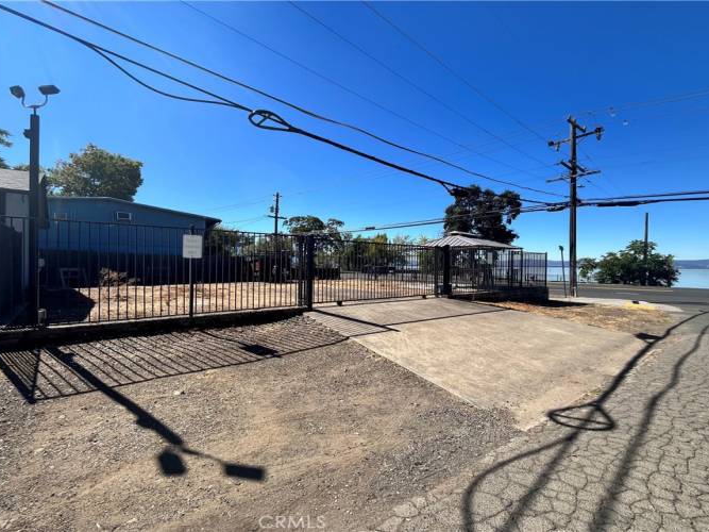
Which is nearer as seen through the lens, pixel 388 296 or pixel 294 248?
pixel 294 248

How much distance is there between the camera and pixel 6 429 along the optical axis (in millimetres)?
3313

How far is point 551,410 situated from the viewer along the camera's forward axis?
15.4 ft

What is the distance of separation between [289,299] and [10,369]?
6062 mm

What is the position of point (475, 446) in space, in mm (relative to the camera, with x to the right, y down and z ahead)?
(1143, 1710, 3629)

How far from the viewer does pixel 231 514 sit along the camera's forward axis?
2444mm

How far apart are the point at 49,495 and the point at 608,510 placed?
3.82 m

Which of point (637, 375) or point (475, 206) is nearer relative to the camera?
point (637, 375)

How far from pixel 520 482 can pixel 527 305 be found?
12742 mm

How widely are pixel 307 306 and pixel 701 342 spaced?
9114 millimetres

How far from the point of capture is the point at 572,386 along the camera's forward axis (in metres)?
5.62

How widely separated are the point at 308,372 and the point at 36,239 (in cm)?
465

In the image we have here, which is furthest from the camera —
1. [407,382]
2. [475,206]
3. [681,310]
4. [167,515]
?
[475,206]

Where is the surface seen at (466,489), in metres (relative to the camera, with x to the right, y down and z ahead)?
(0.83, 1.67, 2.85)

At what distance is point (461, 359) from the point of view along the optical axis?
6.55 meters

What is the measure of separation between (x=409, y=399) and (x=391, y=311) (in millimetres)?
5006

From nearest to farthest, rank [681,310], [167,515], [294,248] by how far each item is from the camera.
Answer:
[167,515] < [294,248] < [681,310]

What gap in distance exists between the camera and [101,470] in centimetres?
283

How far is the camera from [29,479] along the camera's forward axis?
267cm

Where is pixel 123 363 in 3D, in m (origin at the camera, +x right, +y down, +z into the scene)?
(-3.11, 1.31, 4.98)

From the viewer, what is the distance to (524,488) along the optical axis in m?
2.88

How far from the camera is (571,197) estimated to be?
22.0 meters

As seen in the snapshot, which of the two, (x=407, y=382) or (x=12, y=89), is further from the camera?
(x=12, y=89)
